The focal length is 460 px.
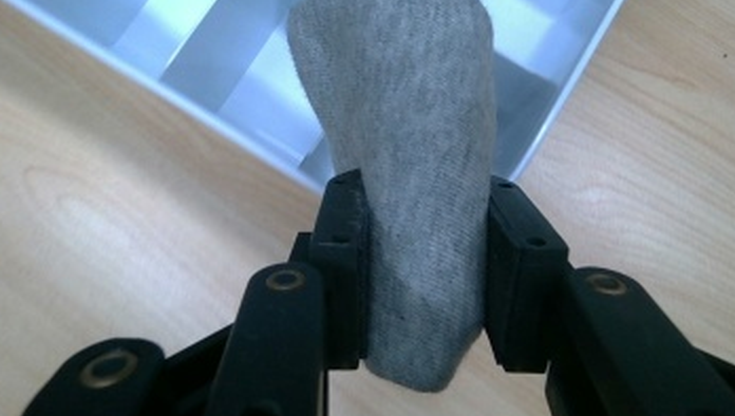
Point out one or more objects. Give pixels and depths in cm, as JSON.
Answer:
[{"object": "rolled grey sock", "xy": [400, 153], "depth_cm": 8.4}, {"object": "white compartment tray", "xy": [588, 45], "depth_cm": 14.2}]

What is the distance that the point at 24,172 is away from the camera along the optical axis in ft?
0.729

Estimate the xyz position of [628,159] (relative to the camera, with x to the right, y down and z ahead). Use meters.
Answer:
(0.128, -0.024, 0.219)

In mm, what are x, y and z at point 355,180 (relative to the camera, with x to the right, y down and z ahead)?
(-2, -6, 98)

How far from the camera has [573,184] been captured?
0.716 ft

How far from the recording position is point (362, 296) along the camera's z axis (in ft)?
0.270

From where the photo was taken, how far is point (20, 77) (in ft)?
0.739

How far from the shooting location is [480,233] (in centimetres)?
8.6

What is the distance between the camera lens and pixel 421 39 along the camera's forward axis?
0.081 metres

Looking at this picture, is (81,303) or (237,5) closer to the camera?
(237,5)

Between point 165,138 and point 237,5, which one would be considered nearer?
point 237,5

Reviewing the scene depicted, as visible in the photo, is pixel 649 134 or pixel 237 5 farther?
pixel 649 134

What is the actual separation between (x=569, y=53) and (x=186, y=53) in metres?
0.145

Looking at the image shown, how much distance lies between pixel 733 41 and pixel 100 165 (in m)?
0.320

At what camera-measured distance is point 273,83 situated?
221mm

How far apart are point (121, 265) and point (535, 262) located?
204mm

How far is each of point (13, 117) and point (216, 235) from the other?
0.115 meters

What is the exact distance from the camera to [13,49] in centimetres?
22.6
